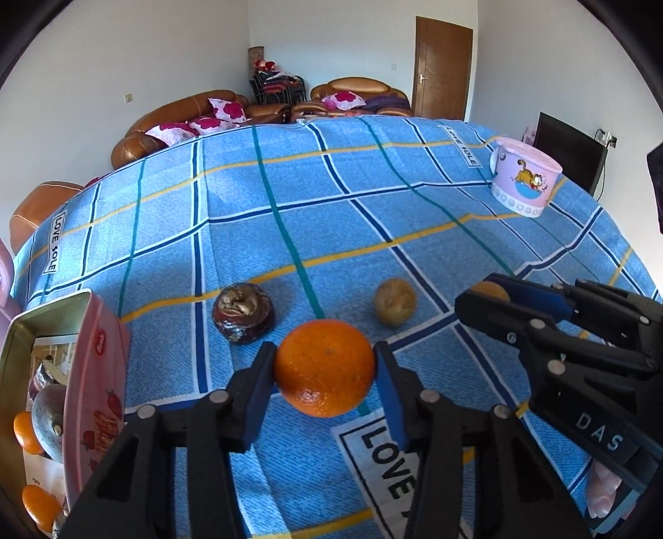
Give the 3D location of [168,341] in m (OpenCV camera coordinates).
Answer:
(-0.102, 0.038, 0.141)

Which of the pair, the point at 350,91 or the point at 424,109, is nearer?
the point at 350,91

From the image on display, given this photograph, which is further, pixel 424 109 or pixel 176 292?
pixel 424 109

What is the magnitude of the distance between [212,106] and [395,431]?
3198 mm

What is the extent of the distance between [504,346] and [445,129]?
0.362 meters

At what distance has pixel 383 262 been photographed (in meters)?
0.187

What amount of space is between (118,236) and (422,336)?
0.307 metres

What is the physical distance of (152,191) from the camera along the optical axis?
0.234 m

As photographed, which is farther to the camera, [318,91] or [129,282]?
[318,91]

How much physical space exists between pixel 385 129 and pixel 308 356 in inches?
13.10

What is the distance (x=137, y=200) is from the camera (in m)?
0.229

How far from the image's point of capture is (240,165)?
25.3cm

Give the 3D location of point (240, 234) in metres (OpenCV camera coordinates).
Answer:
(-0.071, -0.041, 0.205)

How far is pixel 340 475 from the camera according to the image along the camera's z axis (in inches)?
3.65

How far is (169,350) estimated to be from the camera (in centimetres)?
13.7

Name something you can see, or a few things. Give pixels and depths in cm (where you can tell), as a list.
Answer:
- lidded pink tub [524, 182]: 22.3 cm
- open pink tin [97, 381]
- counter [414, 199]: 24.9 cm
- dark wrinkled fruit [243, 312]: 13.6 cm

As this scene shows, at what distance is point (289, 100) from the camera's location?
9.520 feet

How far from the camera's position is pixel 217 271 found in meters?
0.181
